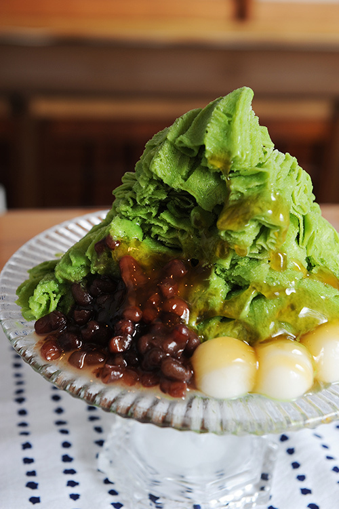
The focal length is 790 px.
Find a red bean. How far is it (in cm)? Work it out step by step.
Pixel: (175, 370)
Edge pixels: (161, 362), (189, 378)
Size in pixels = √((189 - 161)² + (378 - 362)²) = 32 px
Real size ≈ 1.3 cm
Depth = focal length × real size / size in pixels = 790 × 1.3 / 32 = 32.1 cm
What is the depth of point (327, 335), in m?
0.338
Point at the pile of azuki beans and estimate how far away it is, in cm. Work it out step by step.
Pixel: (127, 328)
Edge pixels: (35, 324), (195, 333)
Size in pixels = √((195 - 35)² + (333 - 324)²) = 160 px
Real size ≈ 7.0 cm
Depth = focal length × real size / size in pixels = 790 × 7.0 / 160 = 34.6 cm
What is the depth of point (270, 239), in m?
0.338
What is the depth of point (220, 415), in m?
0.311
